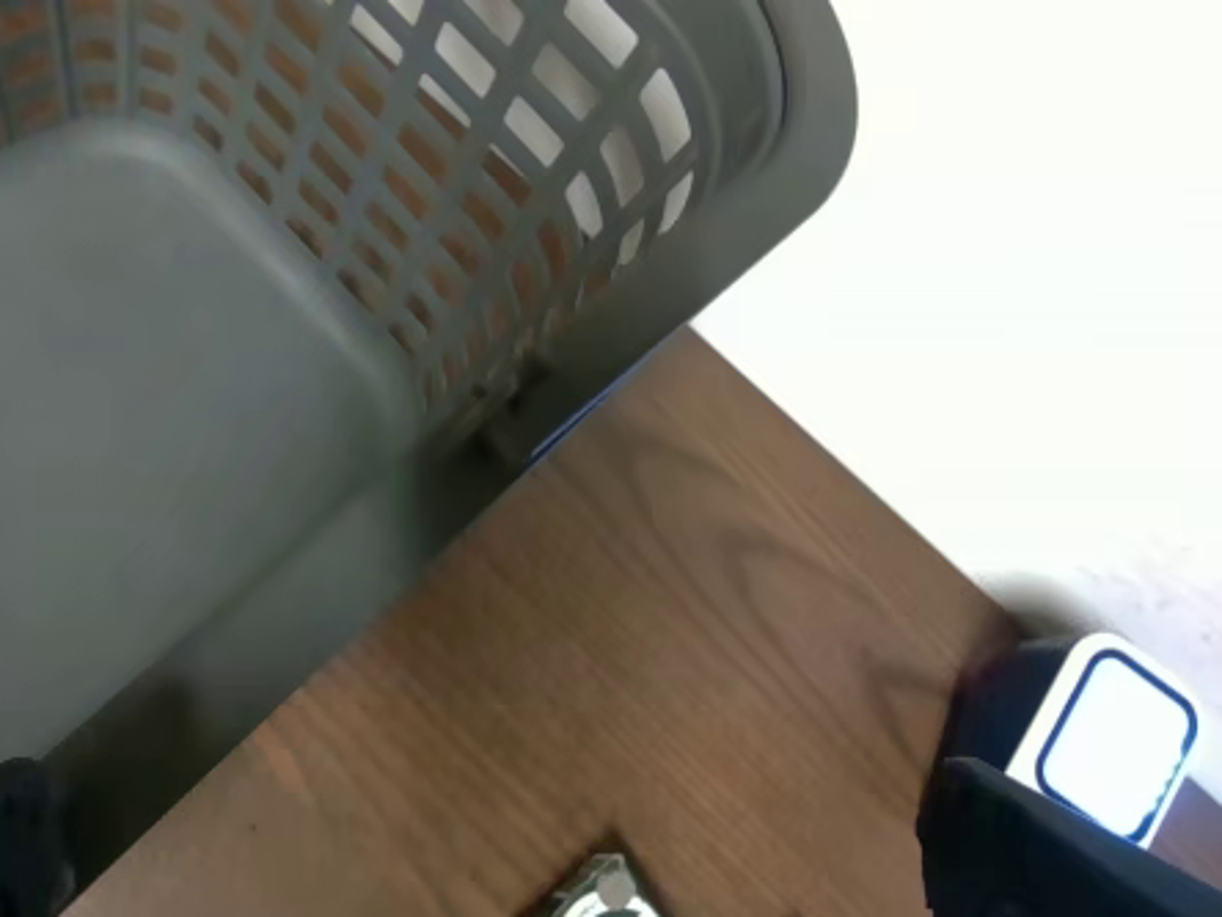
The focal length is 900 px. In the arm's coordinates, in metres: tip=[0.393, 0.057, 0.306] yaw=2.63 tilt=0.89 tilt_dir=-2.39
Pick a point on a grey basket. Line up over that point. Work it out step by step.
Grey basket: pixel (94, 279)
Where the gripper would land: (208, 841)
Offset right in the picture ≈ -0.077 m
Offset up in the picture ≈ 0.227 m
Picture right, in the arm's axes = (cos(yaw), sin(yaw)) = (cos(2.63), sin(2.63)) = (-0.872, 0.490)
Picture up, in the arm's axes = (-sin(yaw), cos(yaw)) = (-0.490, -0.872)
Move = offset right * picture right + offset up * picture up = -0.077 * (-0.872, 0.490) + 0.227 * (-0.490, -0.872) = (-0.044, -0.236) m
Target = tip + move = (0.393, 0.057) + (-0.044, -0.236) = (0.349, -0.179) m
Length of the move = sqrt((-0.044)^2 + (-0.236)^2) = 0.240 m
Lined up already (within 0.02 m)? 0.240 >= 0.02, so no
